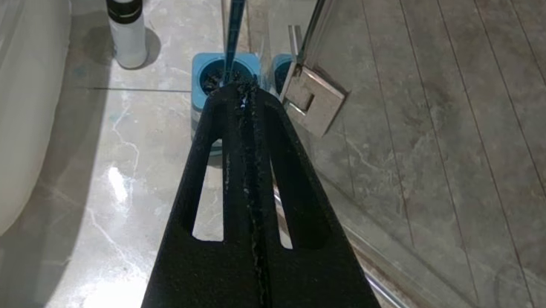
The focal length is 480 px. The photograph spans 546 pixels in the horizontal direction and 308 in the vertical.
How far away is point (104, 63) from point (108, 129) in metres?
0.145

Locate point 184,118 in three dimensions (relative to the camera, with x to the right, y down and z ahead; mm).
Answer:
(-158, -63, 820)

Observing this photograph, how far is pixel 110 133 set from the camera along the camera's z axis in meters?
0.791

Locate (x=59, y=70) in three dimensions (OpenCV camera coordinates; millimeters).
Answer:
(-404, -158, 839)

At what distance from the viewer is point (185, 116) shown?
82.3 cm

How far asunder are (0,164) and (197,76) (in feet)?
1.040

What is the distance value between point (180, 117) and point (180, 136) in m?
0.039

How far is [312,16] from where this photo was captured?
45.0 cm

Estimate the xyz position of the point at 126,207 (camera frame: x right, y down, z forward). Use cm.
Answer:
(-23.6, 8.4, 74.0)

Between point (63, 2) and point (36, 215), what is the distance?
17.80 inches

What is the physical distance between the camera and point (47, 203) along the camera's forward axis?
72.1cm

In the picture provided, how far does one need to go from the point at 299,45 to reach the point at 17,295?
53.4 cm

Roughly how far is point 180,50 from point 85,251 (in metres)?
0.414

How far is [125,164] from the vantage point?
0.771m

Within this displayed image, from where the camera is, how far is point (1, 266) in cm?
66.7

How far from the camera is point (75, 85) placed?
2.708ft

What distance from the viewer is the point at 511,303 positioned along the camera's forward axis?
0.761 m

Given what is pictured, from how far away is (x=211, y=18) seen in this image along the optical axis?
940 millimetres
